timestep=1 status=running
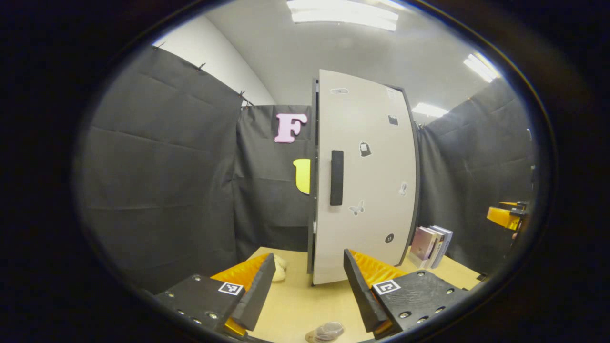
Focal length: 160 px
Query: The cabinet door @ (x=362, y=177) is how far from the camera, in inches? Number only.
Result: 15.3
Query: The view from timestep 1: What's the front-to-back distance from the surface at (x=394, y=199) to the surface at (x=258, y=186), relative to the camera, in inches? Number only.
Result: 29.5
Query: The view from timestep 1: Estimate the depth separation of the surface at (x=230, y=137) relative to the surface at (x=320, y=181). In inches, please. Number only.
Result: 31.7
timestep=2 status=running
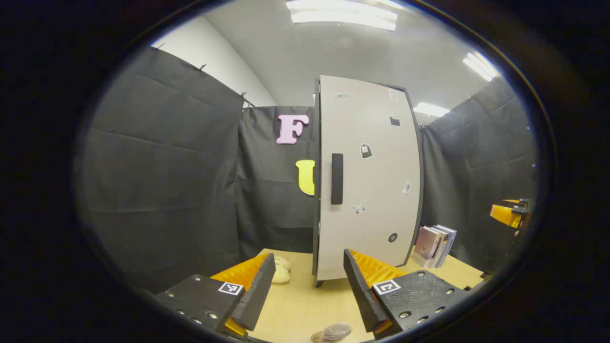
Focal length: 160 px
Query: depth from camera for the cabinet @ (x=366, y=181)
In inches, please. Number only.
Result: 14.9
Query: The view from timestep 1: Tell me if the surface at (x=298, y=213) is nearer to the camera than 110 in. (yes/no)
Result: Yes
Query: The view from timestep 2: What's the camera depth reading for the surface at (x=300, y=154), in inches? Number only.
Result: 49.4
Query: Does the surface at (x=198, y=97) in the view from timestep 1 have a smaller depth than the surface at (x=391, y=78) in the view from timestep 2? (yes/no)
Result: Yes
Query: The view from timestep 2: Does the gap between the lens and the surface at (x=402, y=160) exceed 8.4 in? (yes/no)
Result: Yes
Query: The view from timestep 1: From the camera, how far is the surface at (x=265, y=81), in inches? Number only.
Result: 92.4
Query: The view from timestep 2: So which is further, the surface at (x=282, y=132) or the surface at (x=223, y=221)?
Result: surface at (x=282, y=132)
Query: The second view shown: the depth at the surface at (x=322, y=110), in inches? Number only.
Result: 15.2
